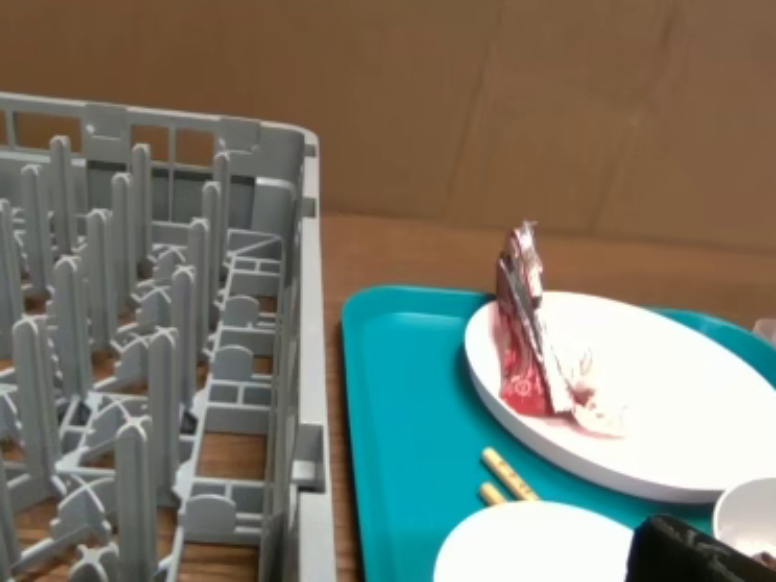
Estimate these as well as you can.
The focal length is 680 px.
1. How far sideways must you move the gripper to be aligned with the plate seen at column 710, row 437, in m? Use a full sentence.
The lateral shift required before the jaws line up with the plate seen at column 710, row 437 is 0.229 m right.
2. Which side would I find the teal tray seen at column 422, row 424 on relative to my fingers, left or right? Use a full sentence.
With the gripper as reference, the teal tray seen at column 422, row 424 sits to the right.
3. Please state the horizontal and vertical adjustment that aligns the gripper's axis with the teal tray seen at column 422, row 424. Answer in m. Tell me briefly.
The gripper should go 0.064 m right and 0.152 m down.
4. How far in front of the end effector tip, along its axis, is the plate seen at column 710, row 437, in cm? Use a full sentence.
The forward offset of the plate seen at column 710, row 437 from the gripper's fingertips along the tool axis is 23.9 cm.
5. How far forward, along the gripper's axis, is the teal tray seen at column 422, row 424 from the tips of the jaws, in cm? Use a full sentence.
The approach-axis offset between the TCP and the teal tray seen at column 422, row 424 is 23.4 cm.
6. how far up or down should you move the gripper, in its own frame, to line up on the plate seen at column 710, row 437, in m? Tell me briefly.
Go 0.164 m down.
